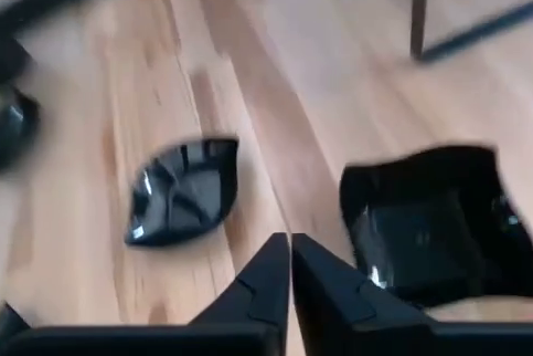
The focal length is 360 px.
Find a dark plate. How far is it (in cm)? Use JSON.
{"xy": [443, 243], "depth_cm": 19.9}
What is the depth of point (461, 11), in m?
0.276
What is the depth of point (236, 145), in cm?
28.2
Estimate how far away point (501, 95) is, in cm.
23.9
